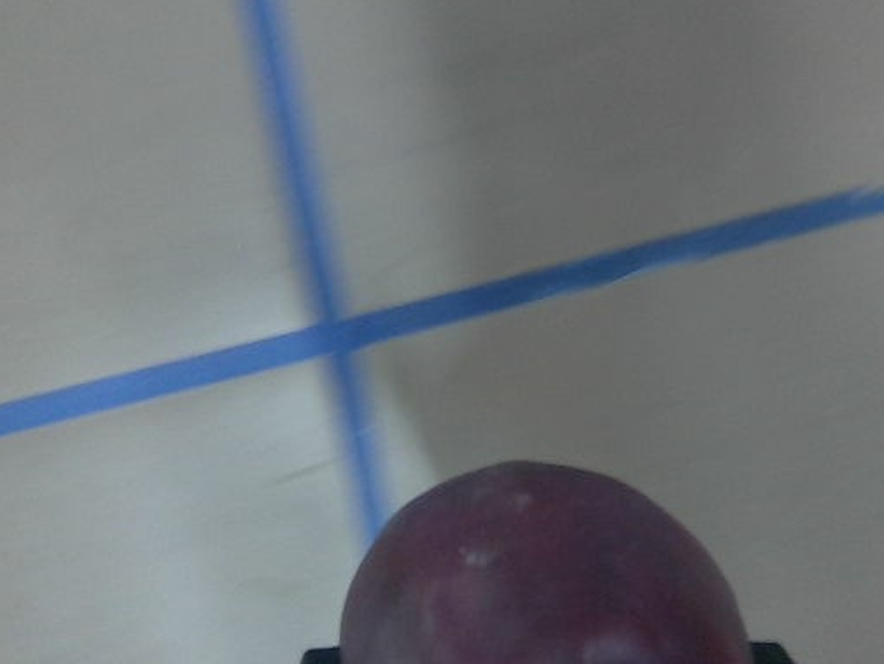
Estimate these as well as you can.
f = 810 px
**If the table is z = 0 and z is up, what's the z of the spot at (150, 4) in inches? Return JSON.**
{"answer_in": 0}

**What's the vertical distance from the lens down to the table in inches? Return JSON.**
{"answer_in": 10}

